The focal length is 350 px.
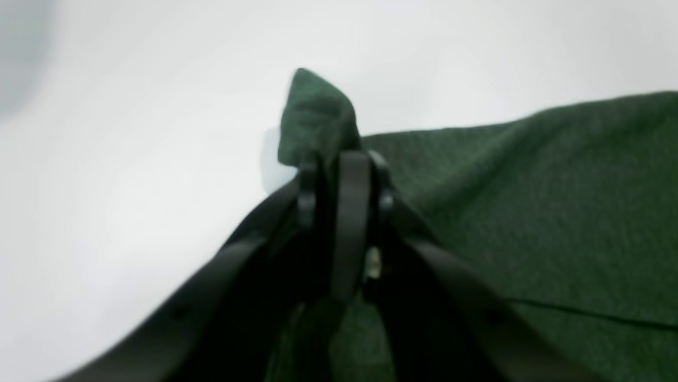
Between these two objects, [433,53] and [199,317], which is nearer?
[199,317]

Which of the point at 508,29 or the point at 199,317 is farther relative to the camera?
the point at 508,29

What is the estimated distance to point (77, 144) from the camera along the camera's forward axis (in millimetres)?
149

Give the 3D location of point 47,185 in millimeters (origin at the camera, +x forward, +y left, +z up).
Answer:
(142, 118, 2)

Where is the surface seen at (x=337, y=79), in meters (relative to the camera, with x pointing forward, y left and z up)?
(0.174, 0.001, 0.055)

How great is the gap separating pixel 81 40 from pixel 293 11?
0.328 feet

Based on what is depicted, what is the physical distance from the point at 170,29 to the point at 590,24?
236 millimetres

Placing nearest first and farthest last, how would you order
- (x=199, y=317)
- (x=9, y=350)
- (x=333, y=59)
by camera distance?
(x=199, y=317) → (x=9, y=350) → (x=333, y=59)

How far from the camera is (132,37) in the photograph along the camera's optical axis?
167 millimetres

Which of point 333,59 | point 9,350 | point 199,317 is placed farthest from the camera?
point 333,59

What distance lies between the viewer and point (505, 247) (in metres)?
0.149

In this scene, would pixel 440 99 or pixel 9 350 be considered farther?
pixel 440 99

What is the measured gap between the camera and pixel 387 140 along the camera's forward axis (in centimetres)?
15.2

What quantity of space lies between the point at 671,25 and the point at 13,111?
1.190 feet

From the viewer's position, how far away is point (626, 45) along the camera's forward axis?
0.207 meters

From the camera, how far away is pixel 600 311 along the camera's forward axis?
0.145 m

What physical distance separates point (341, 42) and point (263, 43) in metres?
0.039

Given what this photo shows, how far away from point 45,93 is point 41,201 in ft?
0.161

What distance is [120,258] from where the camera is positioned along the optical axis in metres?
0.137

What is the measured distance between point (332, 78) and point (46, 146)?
0.418 ft

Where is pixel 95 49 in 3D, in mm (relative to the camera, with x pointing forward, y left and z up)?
(163, 111, 65)

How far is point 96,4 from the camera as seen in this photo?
17.0 cm

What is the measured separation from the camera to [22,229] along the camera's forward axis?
5.36 inches
